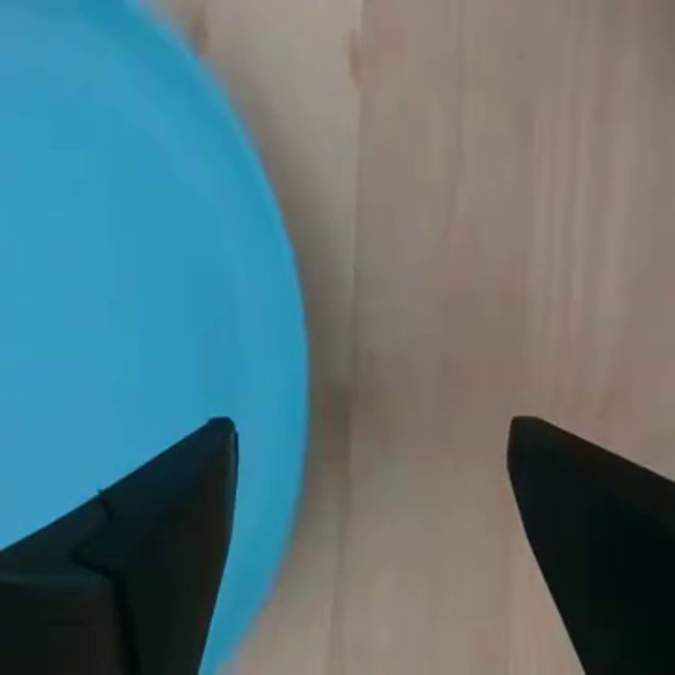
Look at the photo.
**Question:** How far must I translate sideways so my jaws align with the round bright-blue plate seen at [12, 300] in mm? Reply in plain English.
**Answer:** The TCP must translate sideways to align with the round bright-blue plate, by 111 mm left.

